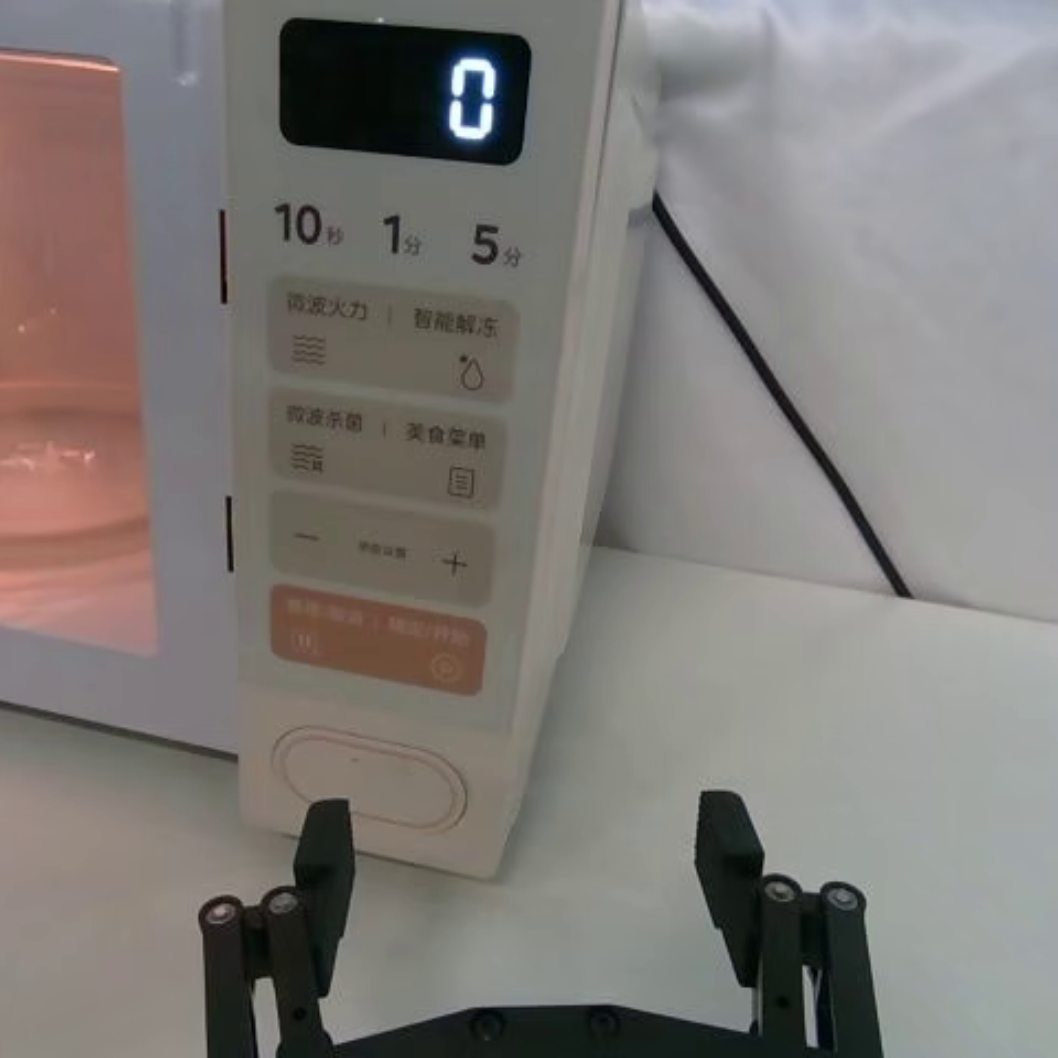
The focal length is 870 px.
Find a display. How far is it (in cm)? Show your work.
Location: (404, 91)
Endpoints: (281, 80), (527, 101)
Apparent size = √((527 − 281)² + (101 − 80)²) = 247 px
Actual size ≈ 5.1 cm
Depth = focal length × actual size / apparent size = 870 × 5.1 / 247 = 18.0 cm
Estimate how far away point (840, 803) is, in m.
0.316
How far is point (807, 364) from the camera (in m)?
0.448
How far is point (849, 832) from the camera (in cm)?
30.3
